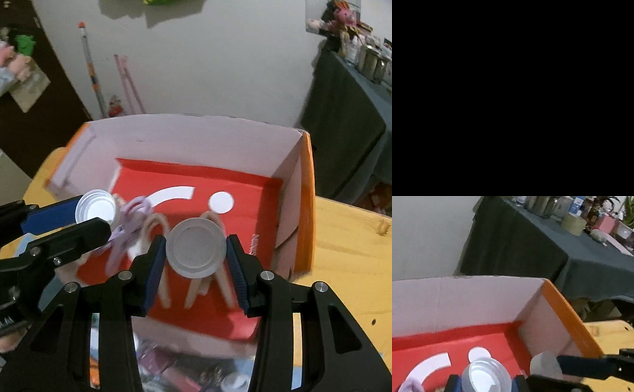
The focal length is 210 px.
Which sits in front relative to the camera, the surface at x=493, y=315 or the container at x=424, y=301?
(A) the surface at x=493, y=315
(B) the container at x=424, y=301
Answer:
(B) the container at x=424, y=301
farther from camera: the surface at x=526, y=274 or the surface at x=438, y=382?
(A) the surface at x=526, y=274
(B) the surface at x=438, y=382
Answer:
(A) the surface at x=526, y=274
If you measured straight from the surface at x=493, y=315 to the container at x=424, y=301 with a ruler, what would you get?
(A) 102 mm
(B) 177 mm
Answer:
(A) 102 mm
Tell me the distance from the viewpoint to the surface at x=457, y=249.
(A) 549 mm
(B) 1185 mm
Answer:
(B) 1185 mm
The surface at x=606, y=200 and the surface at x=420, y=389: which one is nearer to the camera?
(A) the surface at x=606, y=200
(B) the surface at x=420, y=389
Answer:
(B) the surface at x=420, y=389
